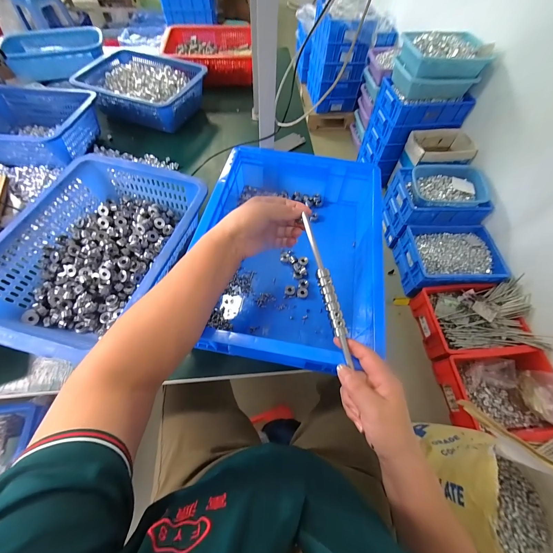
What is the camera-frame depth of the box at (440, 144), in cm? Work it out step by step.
Edges: (403, 152), (477, 149)
Actual size across the line of sight ≈ 42.2 cm
Size in the image = √((477 − 403)² + (152 − 149)²) = 74 px
Focal length ≈ 260 px
Depth = focal length × actual size / size in the image = 260 × 42.2 / 74 = 148.3 cm
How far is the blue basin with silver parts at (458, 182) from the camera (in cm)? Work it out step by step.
Edges: (411, 186), (489, 186)
Actual size across the line of sight ≈ 40.5 cm
Size in the image = 489 − 411 = 78 px
Depth = focal length × actual size / size in the image = 260 × 40.5 / 78 = 135.0 cm
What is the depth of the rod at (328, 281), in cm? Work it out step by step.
Edges: (304, 212), (352, 369)
Actual size across the line of sight ≈ 21.4 cm
Size in the image = √((352 − 304)² + (369 − 212)²) = 164 px
Depth = focal length × actual size / size in the image = 260 × 21.4 / 164 = 33.9 cm
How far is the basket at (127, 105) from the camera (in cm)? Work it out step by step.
Edges: (74, 74), (200, 105)
Actual size across the line of sight ≈ 37.7 cm
Size in the image = √((200 − 74)² + (105 − 74)²) = 130 px
Depth = focal length × actual size / size in the image = 260 × 37.7 / 130 = 75.4 cm
